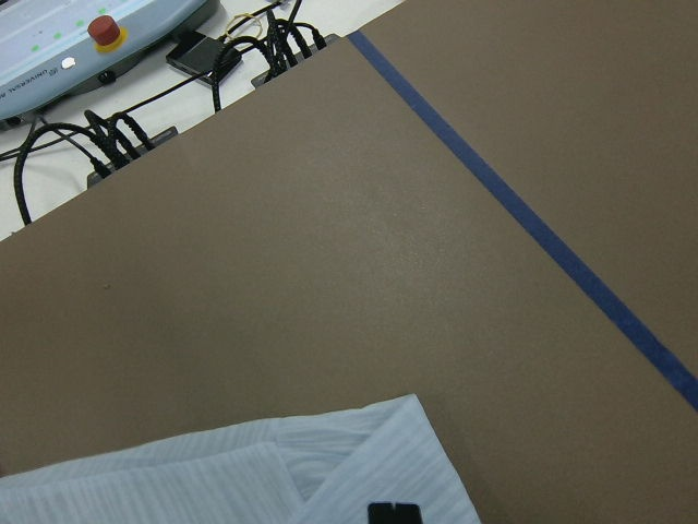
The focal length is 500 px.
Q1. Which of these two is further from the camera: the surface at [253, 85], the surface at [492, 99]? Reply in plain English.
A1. Probably the surface at [253, 85].

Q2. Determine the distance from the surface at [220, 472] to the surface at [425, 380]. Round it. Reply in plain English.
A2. They're about 10 cm apart.

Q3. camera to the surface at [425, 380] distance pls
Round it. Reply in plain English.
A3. Approximately 23 cm.

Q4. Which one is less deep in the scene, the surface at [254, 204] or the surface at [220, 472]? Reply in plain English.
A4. the surface at [220, 472]

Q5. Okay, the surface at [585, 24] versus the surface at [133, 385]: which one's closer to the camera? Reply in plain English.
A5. The nearer one is the surface at [133, 385].

